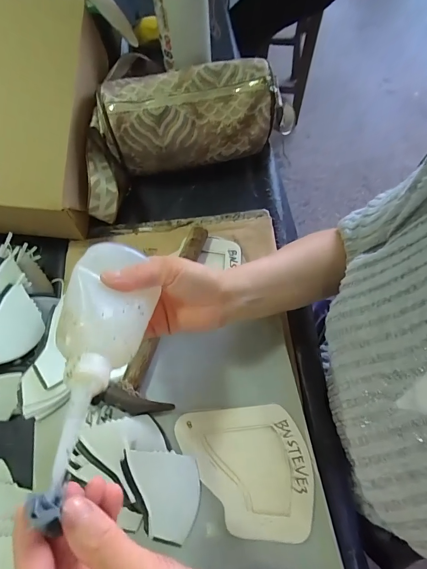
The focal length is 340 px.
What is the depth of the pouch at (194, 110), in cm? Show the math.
Edges: (90, 126), (276, 97)
Physical size ≈ 25.9 cm
Size in pixels = √((276 - 90)² + (126 - 97)²) = 188 px
Distance = focal length × physical size / size in pixels = 340 × 25.9 / 188 = 46.8 cm
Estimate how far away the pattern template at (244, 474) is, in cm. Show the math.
Edges: (181, 451), (308, 451)
Physical size ≈ 12.8 cm
Size in pixels = 308 - 181 = 127 px
Distance = focal length × physical size / size in pixels = 340 × 12.8 / 127 = 34.3 cm
